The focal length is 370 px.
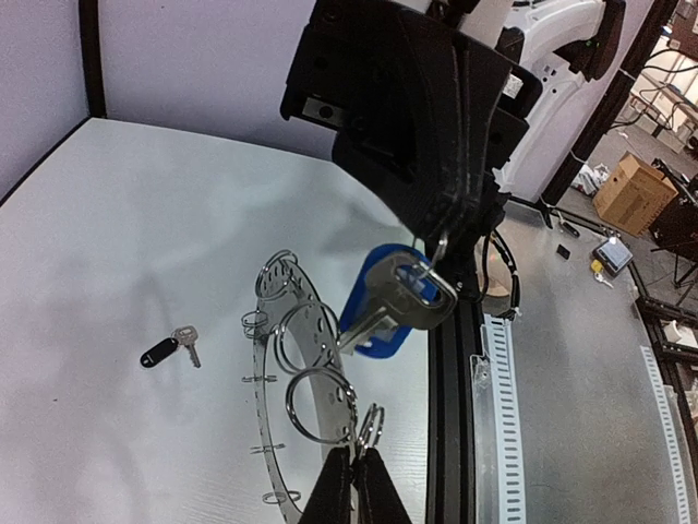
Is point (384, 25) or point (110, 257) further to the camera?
point (110, 257)

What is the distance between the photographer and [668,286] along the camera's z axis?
2.067 meters

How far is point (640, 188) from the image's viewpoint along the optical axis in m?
2.158

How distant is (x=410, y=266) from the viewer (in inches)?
4.11

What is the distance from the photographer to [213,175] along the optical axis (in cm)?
57.9

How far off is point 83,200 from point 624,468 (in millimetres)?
908

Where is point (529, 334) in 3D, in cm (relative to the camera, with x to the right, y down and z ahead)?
(27.8, 10.5, 50.2)

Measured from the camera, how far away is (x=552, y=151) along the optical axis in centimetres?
64.9

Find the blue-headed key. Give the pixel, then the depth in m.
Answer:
(390, 300), 0.108 m

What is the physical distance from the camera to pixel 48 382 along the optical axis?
30.9cm

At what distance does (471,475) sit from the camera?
353mm

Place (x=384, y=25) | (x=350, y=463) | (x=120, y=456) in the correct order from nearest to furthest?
1. (x=350, y=463)
2. (x=384, y=25)
3. (x=120, y=456)

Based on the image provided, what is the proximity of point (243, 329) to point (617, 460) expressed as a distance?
0.548m

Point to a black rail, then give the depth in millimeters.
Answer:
[453, 437], 381 millimeters

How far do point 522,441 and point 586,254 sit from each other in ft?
1.559

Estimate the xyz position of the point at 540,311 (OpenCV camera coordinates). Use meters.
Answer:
(0.316, 0.076, 0.538)

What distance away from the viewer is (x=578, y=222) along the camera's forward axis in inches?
29.98

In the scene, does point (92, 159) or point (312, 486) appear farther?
point (92, 159)

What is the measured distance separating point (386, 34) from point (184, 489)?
0.378 metres
